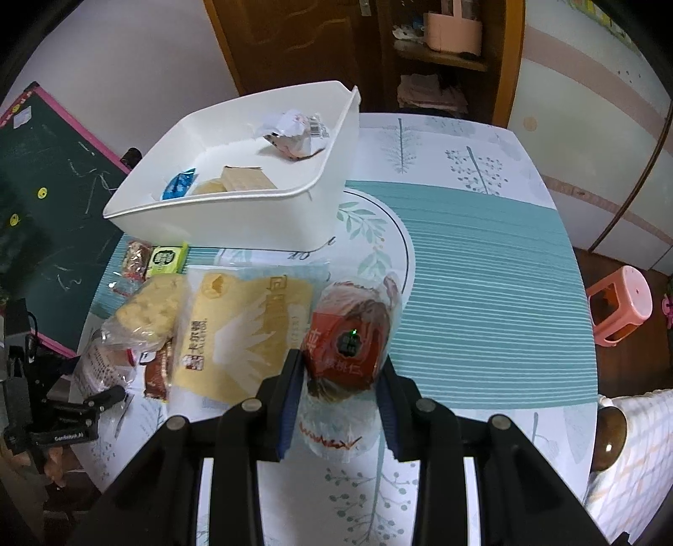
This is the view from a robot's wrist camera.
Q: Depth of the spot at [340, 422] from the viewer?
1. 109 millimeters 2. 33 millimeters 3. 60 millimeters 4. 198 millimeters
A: 1
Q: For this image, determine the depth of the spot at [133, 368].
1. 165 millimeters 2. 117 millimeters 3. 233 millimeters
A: 1
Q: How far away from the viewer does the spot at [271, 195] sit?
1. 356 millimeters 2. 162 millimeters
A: 2
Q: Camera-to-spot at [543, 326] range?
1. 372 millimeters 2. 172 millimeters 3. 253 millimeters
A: 2
